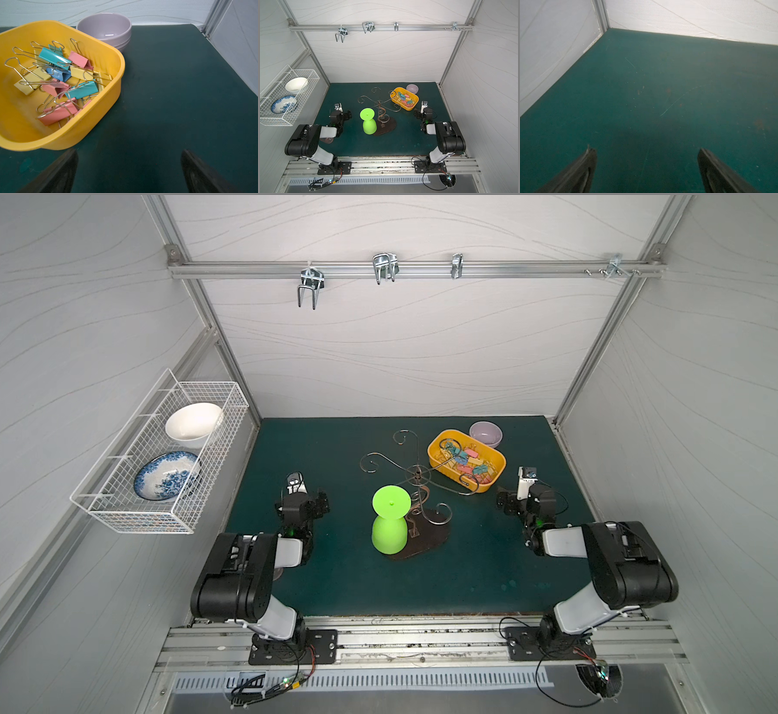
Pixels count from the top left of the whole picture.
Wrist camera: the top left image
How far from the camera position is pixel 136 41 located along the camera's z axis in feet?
1.103

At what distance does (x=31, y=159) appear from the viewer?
0.476ft

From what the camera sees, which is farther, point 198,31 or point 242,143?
point 198,31

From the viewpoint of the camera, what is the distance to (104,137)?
0.167m

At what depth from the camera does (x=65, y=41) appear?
238mm

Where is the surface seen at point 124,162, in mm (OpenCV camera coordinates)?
(-6, 85, 149)

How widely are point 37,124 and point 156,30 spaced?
41.1cm

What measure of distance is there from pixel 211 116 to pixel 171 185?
0.429 feet

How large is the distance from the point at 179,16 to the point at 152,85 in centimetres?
31.1

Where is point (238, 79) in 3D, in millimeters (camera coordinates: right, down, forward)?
(252, -36, 256)

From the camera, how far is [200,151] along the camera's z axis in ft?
0.533

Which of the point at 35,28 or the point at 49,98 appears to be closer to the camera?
the point at 49,98

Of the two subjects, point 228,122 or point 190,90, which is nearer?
point 228,122

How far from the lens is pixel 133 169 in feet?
0.477

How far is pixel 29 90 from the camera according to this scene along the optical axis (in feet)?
0.673

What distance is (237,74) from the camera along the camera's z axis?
0.266 m

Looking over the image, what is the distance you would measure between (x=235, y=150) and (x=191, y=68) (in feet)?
0.576
